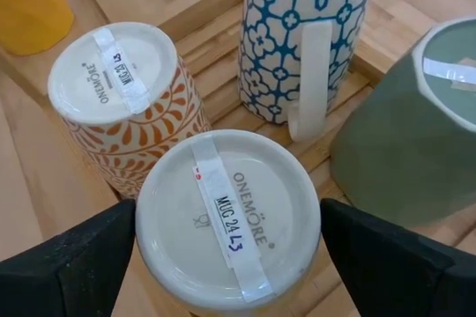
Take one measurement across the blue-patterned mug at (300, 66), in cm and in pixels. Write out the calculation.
Physical size ≈ 7.3 cm
Edges: (239, 61), (346, 71)
Size in pixels = √((346 - 239)² + (71 - 61)²) = 107 px
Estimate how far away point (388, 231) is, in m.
0.076
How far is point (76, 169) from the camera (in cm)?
24.0
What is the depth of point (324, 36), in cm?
15.6
